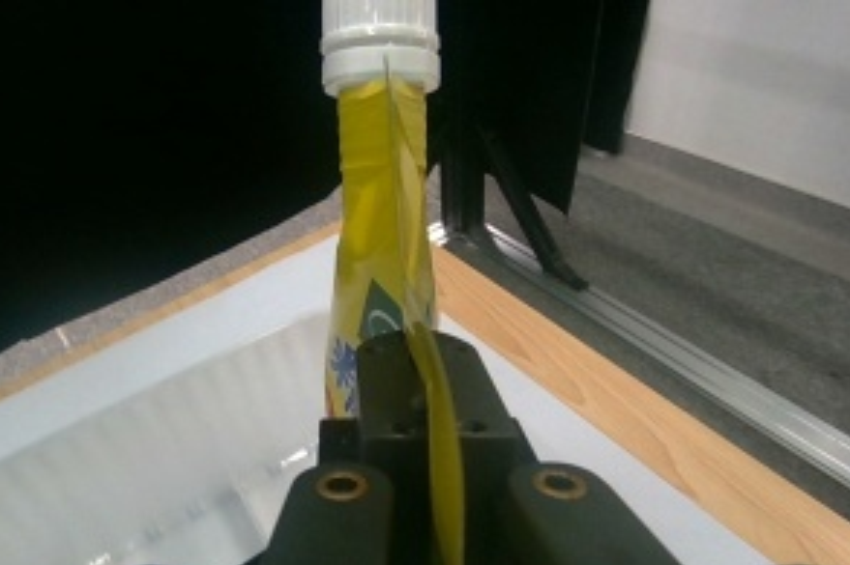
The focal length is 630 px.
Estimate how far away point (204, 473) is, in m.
0.349
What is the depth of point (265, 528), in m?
0.346
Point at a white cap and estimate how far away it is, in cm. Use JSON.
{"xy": [381, 42], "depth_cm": 11.3}
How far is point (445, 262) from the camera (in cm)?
52.7
